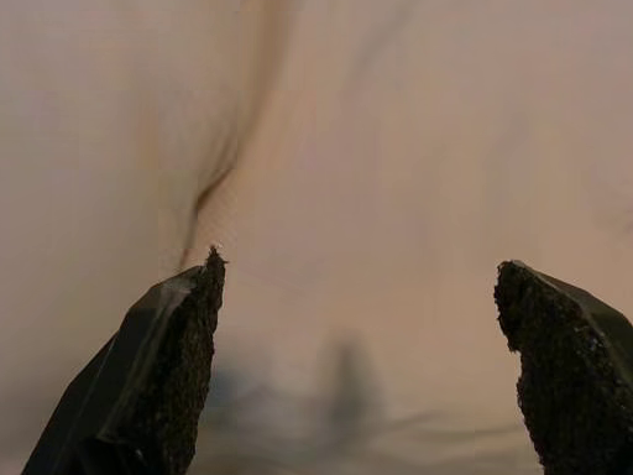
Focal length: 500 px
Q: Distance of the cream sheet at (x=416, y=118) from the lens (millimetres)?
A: 301mm.
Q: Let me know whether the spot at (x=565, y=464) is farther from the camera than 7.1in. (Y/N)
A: N.
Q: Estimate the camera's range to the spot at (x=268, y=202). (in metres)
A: 0.269m.
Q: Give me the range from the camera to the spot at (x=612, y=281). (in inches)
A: 10.2in.
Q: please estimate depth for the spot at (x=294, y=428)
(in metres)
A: 0.246m.
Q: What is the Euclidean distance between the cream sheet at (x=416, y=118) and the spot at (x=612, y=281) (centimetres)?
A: 13.9cm.
